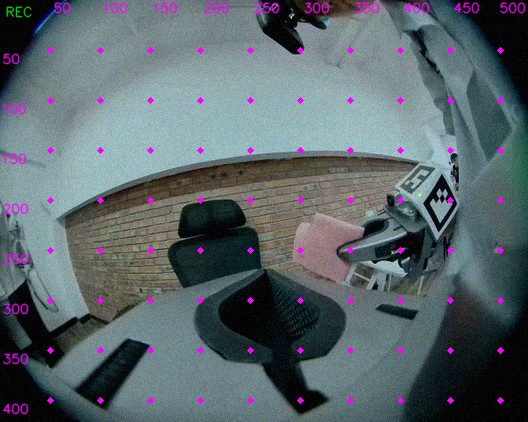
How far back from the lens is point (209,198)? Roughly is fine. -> 81 centimetres.
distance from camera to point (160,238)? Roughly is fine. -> 75 centimetres.
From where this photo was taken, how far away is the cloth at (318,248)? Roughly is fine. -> 18 centimetres.
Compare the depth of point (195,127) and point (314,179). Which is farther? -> Point (314,179).
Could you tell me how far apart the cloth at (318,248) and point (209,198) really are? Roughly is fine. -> 80 centimetres.
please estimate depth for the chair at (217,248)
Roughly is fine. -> 71 centimetres.
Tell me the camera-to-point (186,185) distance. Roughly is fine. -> 79 centimetres.
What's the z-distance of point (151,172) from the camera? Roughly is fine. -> 63 centimetres.
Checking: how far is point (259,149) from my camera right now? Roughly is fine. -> 73 centimetres.
